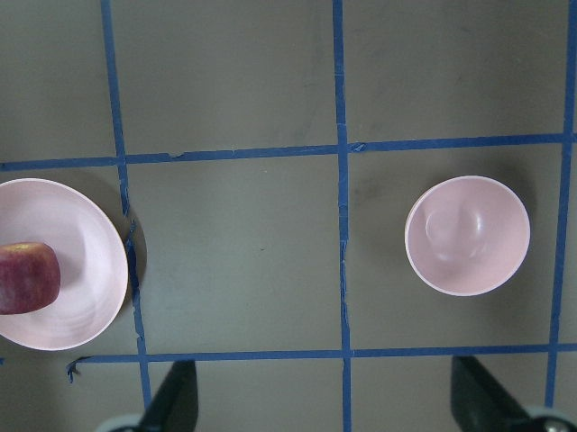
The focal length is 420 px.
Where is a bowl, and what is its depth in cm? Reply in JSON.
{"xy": [467, 236], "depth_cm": 44.8}
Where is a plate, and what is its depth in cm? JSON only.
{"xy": [77, 306], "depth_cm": 48.0}
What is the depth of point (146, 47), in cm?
43.3
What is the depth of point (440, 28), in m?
0.42
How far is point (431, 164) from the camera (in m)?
0.44
